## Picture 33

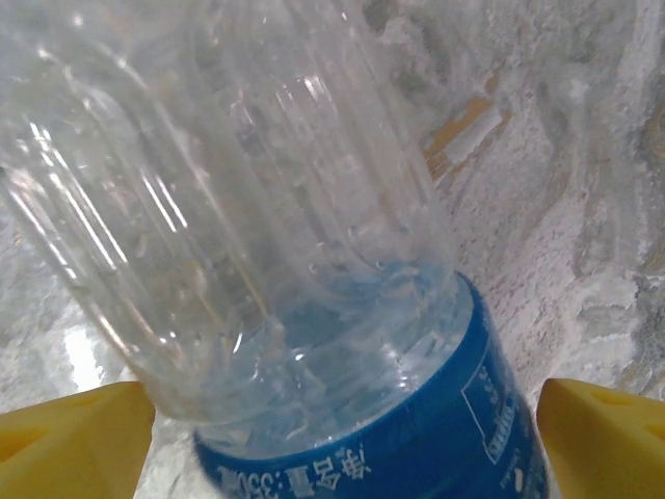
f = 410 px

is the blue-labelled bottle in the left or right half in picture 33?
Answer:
Left
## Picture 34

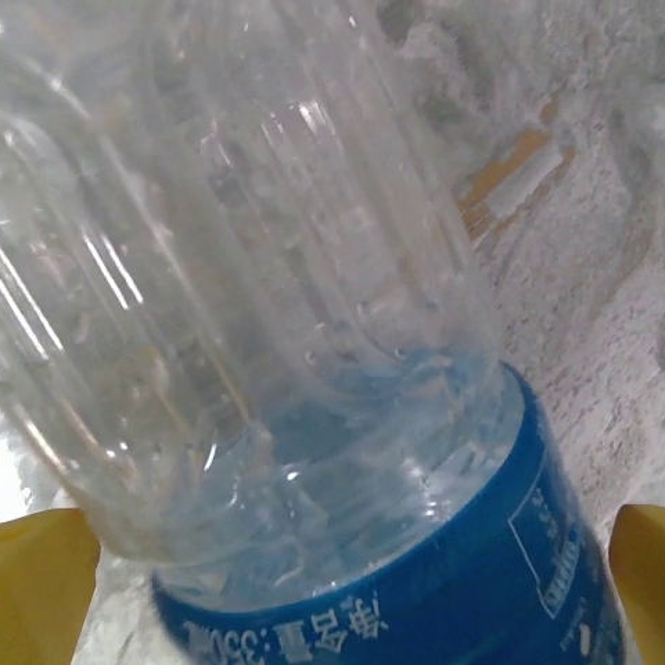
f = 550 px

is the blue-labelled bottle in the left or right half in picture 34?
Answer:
Left
